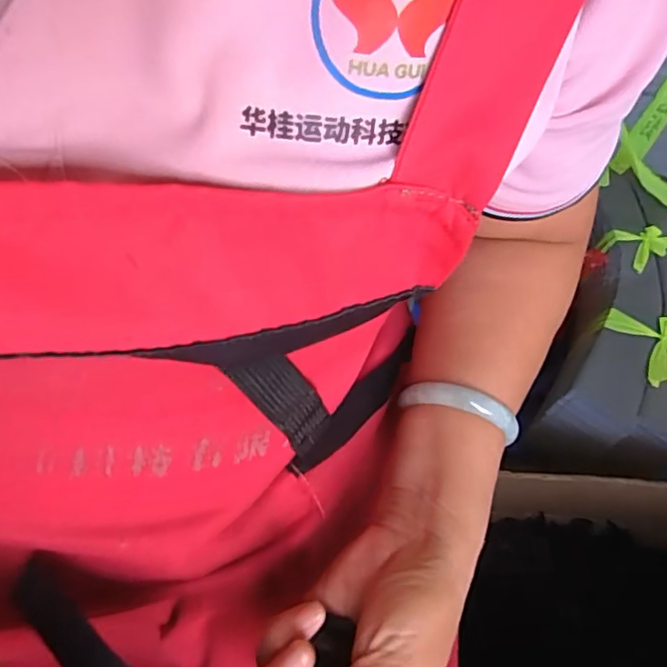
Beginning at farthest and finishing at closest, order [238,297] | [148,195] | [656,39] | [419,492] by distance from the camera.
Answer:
[419,492] > [656,39] > [238,297] > [148,195]

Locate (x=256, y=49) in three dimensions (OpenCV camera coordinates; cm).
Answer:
(-2.1, -7.8, 15.9)

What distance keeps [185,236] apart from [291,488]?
0.167 meters

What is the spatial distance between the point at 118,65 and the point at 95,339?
0.075 metres

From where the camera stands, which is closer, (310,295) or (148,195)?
(148,195)

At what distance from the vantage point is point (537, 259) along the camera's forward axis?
1.070 feet

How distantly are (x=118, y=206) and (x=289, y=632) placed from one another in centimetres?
18.3

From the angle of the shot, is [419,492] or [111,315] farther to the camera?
[419,492]

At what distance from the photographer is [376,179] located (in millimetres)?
177

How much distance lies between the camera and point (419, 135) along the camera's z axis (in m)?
0.171

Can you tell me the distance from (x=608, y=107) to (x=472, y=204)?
0.093m

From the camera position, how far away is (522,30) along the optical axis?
161 millimetres

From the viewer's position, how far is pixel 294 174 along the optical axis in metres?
0.171

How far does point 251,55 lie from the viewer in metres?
0.159

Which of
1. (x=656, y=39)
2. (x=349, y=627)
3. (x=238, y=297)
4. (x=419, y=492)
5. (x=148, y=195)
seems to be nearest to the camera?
(x=148, y=195)

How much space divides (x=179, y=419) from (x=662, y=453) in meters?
0.797

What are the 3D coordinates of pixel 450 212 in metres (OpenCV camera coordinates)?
(0.039, -0.040, 0.188)

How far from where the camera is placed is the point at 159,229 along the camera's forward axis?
164 millimetres

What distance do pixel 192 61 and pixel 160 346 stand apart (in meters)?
0.082

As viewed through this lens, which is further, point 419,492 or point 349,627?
point 419,492

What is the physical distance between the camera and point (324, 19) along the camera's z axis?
0.514 feet

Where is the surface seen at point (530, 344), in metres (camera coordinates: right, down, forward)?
(0.114, 0.007, 0.322)

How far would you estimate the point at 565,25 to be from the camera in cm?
16.1
